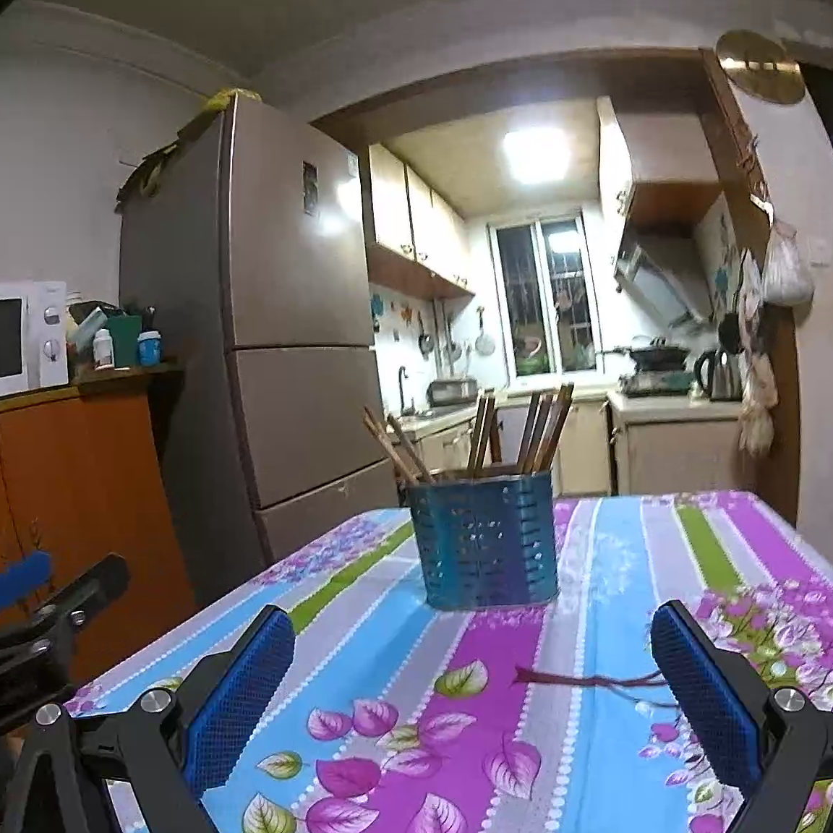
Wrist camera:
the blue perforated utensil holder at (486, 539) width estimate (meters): 0.141
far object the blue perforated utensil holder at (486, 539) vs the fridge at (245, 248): fridge
